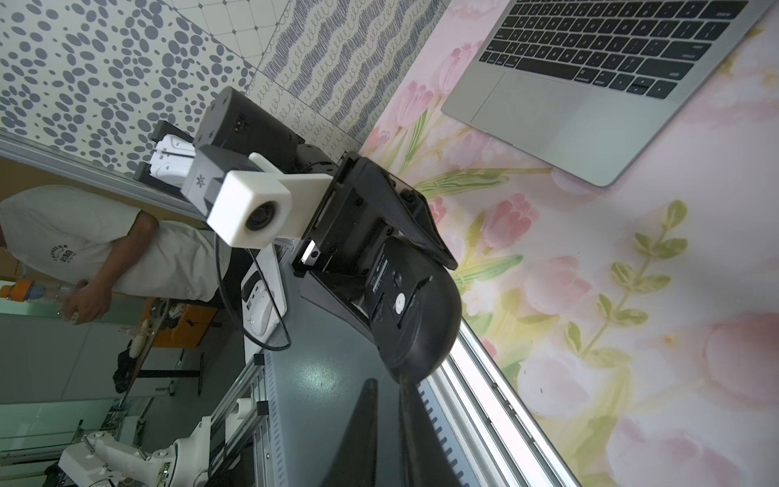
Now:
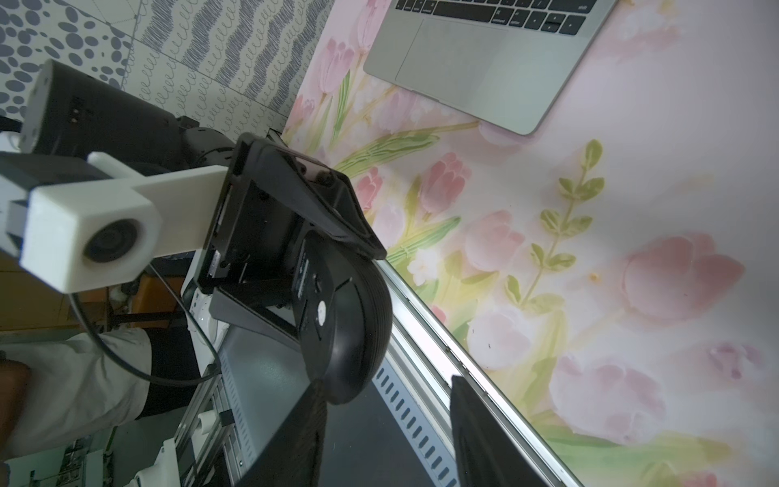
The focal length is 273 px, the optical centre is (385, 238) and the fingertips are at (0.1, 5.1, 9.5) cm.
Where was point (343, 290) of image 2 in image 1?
[424, 285]
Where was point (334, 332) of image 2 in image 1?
[416, 317]
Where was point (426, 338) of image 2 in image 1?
[473, 370]
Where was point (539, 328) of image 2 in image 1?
[600, 383]
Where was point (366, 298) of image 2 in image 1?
[442, 298]
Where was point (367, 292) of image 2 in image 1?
[443, 293]
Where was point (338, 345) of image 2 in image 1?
[420, 330]
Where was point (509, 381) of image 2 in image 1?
[561, 432]
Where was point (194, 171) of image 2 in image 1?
[312, 175]
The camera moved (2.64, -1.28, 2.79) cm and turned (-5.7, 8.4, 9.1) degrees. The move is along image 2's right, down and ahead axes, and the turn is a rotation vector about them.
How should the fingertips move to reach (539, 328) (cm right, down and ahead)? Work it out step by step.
In image 1: (600, 383)
Lens distortion: small, but non-square pixels can throw off triangulation
Depth by eye ≈ 26.1 cm
Right of the camera ≈ 14.8 cm
Down from the camera ≈ 8.1 cm
From the fingertips = (right, down, depth) - fingertips = (14.8, 8.1, 26.1) - (0.1, 5.1, 9.5) = (14.7, 3.0, 16.6) cm
Between the fingers? no
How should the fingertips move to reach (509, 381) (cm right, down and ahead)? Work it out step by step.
In image 1: (561, 432)
Lens distortion: small, but non-square pixels can throw off triangulation
Depth by eye ≈ 27.4 cm
Right of the camera ≈ 12.5 cm
Down from the camera ≈ 13.4 cm
From the fingertips = (right, down, depth) - fingertips = (12.5, 13.4, 27.4) - (0.1, 5.1, 9.5) = (12.4, 8.3, 17.9) cm
Between the fingers? no
